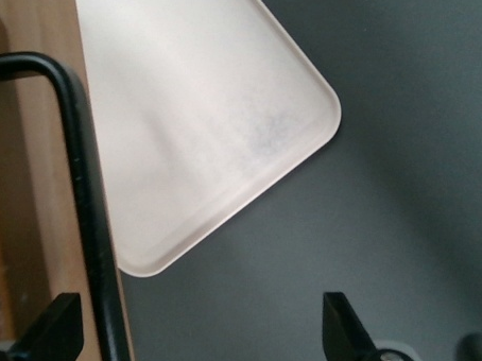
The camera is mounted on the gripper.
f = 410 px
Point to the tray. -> (x=196, y=84)
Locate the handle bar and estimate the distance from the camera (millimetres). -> (x=86, y=212), 142 mm
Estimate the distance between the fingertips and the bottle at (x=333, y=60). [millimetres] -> not in the image
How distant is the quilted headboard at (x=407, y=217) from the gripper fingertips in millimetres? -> quilted headboard not visible
